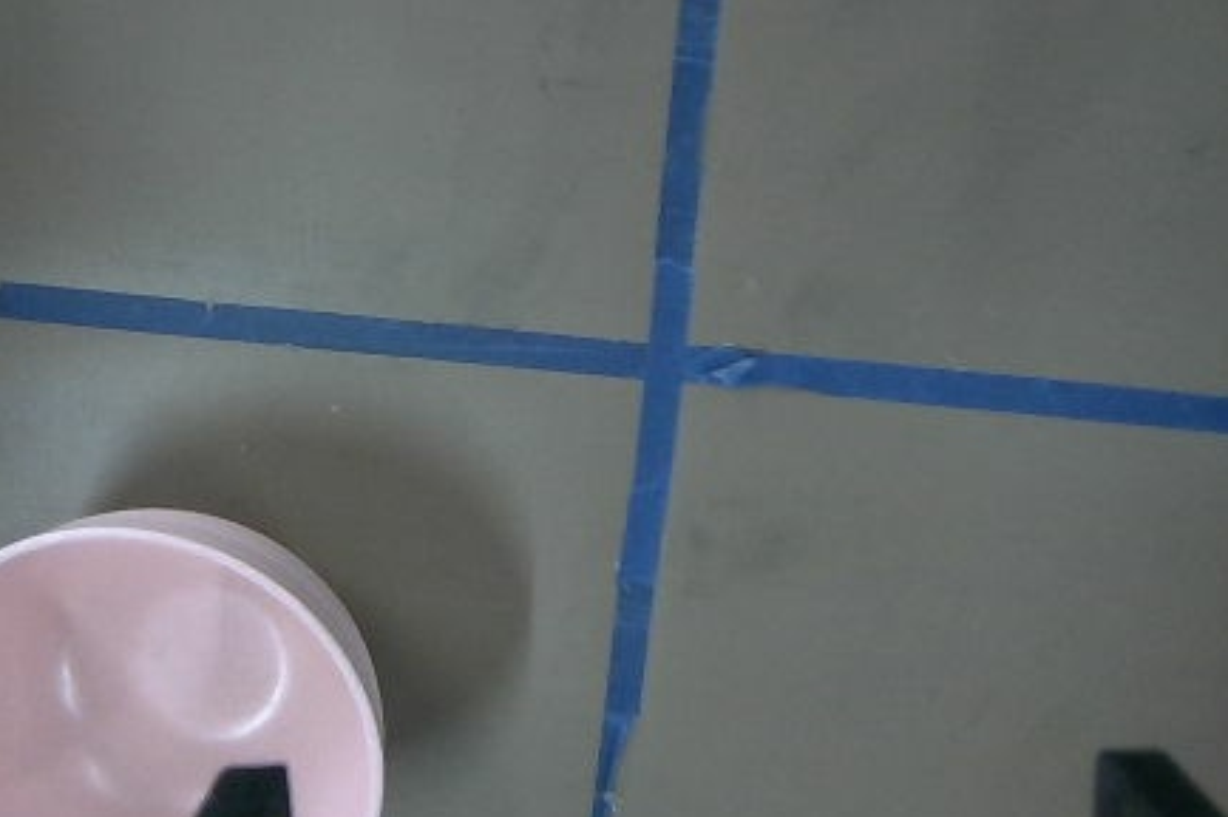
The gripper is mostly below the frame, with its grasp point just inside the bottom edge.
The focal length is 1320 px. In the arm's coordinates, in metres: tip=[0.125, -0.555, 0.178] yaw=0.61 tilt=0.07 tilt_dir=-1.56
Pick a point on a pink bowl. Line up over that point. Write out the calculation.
Pink bowl: at (123, 653)
Going straight down, the gripper lands at: (666, 426)
Gap right in the picture ≈ -0.147 m
Gap up in the picture ≈ -0.061 m
Picture right, in the arm's axes = (cos(yaw), sin(yaw)) = (cos(0.61), sin(0.61)) = (0.820, 0.573)
Picture up, in the arm's axes = (-sin(yaw), cos(yaw)) = (-0.573, 0.820)
Move = gap right × picture right + gap up × picture up = -0.147 × (0.820, 0.573) + (-0.061) × (-0.573, 0.820) = (-0.086, -0.134) m
New position = tip + move = (0.125, -0.555) + (-0.086, -0.134) = (0.039, -0.689) m
Distance to move = √((-0.086)² + (-0.134)²) = 0.159 m
Lined up before moving (within 0.02 m)? 0.159 ≥ 0.02, so no
